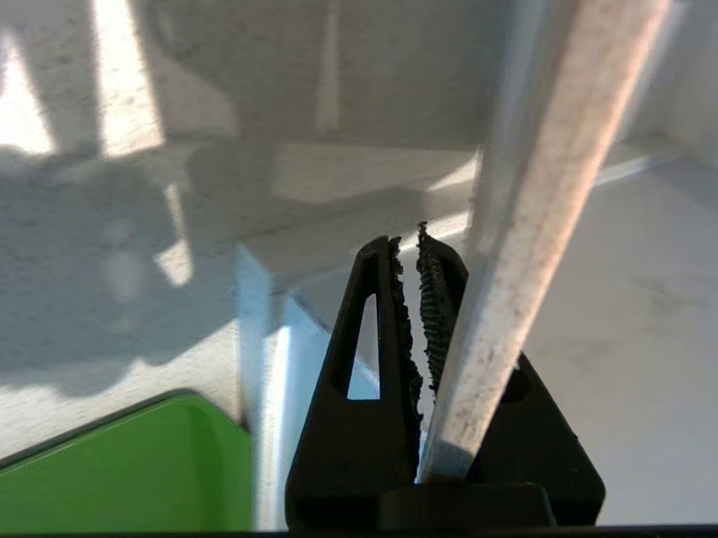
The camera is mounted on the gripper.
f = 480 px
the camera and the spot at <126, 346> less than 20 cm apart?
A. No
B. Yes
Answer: A. No
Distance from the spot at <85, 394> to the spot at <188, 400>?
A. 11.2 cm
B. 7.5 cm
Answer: B. 7.5 cm
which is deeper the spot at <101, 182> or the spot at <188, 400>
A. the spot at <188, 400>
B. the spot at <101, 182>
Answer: A. the spot at <188, 400>
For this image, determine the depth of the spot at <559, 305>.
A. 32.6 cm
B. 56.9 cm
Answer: A. 32.6 cm
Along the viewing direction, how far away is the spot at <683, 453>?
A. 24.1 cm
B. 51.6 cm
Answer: A. 24.1 cm
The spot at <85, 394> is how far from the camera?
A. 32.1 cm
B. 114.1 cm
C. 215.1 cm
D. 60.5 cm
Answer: A. 32.1 cm
